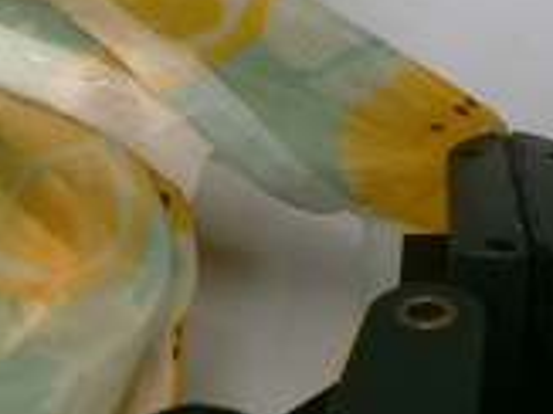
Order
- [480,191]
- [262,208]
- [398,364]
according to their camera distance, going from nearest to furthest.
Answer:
[398,364] → [480,191] → [262,208]

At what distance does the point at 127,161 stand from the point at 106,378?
0.027m

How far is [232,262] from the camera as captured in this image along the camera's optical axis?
117 millimetres

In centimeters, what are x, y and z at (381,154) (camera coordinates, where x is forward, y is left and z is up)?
(9.6, -1.4, 0.7)

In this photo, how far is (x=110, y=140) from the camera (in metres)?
0.100

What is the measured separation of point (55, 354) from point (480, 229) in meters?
0.051

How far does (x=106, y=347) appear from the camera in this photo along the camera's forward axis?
0.092m

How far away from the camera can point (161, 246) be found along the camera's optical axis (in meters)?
0.098

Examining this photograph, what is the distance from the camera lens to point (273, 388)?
0.114 m

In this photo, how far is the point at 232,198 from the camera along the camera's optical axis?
0.365 ft

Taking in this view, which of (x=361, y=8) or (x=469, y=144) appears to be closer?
(x=469, y=144)

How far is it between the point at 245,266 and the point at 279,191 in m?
0.020

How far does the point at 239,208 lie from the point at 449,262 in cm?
4.3

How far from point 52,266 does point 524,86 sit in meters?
0.082

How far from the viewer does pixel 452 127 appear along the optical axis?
9.5 cm

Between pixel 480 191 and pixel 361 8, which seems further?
pixel 361 8

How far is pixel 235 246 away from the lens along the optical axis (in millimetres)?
114

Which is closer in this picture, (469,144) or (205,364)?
(469,144)

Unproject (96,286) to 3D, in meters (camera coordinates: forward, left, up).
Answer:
(0.098, 0.021, -0.010)

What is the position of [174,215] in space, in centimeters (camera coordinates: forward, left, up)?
(10.0, 1.2, -0.1)

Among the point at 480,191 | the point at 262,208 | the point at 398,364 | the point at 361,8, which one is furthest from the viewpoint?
the point at 361,8

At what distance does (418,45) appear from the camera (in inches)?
5.29
